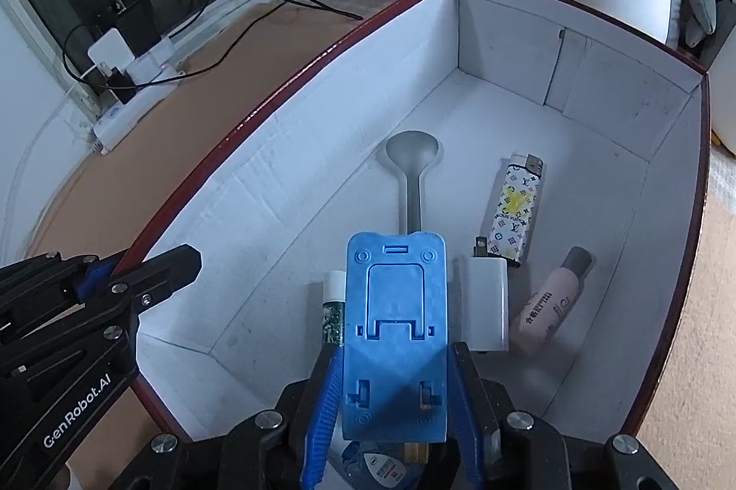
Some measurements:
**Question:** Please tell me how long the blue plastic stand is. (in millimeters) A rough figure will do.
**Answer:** 75 mm.

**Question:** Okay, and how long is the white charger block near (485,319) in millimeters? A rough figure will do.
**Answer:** 46 mm.

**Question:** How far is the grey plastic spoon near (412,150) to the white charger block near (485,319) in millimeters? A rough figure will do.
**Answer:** 134 mm.

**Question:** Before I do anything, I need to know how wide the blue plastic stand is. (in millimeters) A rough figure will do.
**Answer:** 36 mm.

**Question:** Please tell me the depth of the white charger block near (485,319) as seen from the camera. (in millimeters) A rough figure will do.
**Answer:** 161 mm.

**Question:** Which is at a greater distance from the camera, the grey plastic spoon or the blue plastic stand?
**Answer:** The grey plastic spoon.

